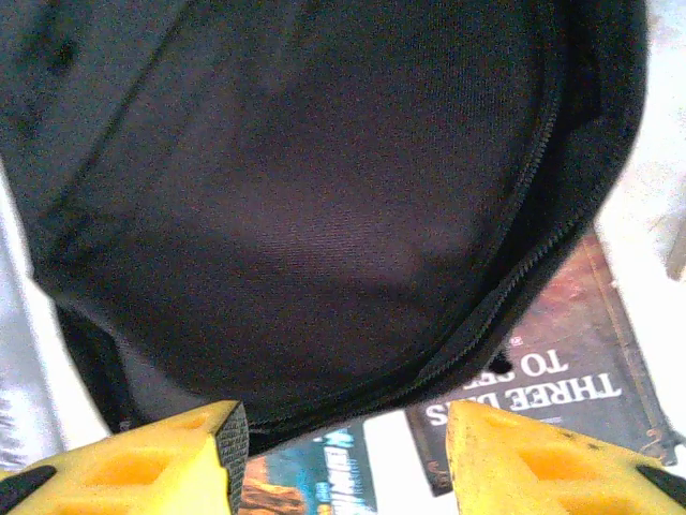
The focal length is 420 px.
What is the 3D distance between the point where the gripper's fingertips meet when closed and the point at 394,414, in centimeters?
23.3

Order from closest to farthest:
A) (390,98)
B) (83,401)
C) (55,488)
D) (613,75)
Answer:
1. (55,488)
2. (613,75)
3. (390,98)
4. (83,401)

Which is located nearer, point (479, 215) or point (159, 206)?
point (479, 215)

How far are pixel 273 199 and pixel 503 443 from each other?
0.214 meters

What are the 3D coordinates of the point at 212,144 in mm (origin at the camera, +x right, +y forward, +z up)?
(-85, 274, 77)

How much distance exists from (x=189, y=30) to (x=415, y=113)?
156mm

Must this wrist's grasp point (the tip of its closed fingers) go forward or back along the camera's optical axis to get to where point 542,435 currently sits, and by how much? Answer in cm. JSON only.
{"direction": "back", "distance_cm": 2.0}

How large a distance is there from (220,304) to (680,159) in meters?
0.271

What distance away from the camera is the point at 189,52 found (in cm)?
26.7

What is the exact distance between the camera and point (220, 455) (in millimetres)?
77

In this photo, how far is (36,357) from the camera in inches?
24.47

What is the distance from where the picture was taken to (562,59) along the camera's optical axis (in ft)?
0.657

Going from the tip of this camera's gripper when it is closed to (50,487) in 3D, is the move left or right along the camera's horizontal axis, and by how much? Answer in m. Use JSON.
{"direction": "left", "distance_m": 0.042}

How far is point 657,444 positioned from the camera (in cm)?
22.6

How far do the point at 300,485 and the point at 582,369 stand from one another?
25.3 centimetres

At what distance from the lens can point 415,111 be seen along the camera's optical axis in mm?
227

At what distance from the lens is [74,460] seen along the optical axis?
0.218ft

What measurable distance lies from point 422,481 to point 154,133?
0.315 metres

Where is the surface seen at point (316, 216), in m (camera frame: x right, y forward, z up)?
(-0.016, 0.250, 0.027)

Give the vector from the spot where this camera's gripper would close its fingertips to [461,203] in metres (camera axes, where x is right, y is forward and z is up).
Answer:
(0.061, 0.128, 0.066)

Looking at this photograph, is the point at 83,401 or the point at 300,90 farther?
the point at 83,401

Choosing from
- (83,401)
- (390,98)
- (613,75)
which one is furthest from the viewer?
(83,401)

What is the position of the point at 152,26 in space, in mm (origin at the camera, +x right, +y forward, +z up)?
(-122, 267, 151)

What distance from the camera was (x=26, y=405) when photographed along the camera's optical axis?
606mm

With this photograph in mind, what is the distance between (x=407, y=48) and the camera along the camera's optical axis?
22.4cm

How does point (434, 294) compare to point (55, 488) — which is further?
point (434, 294)

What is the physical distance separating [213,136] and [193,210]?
0.052 m
